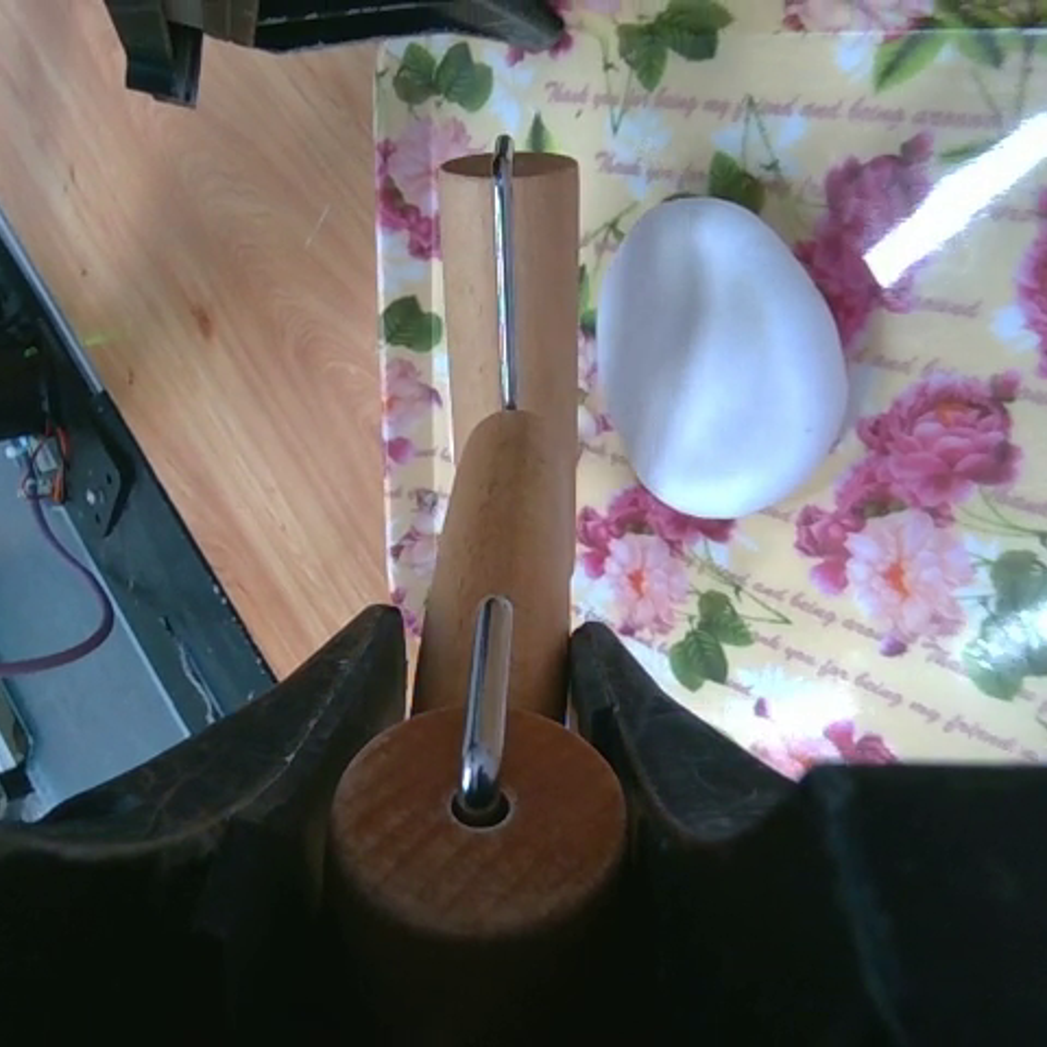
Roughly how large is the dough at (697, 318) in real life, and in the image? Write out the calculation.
Physical span ≈ 7.7 cm
Edge pixels: (647, 212), (783, 497)
Span in pixels = √((783 - 647)² + (497 - 212)²) = 316 px
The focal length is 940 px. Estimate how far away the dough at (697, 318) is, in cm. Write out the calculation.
Depth = focal length · physical span / span in pixels = 940 · 7.7 / 316 = 22.9 cm
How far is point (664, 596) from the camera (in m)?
0.276
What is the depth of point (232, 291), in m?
0.397
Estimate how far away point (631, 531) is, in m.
0.277
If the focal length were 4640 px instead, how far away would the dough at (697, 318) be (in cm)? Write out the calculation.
Depth = focal length · physical span / span in pixels = 4640 · 7.7 / 316 = 113.1 cm
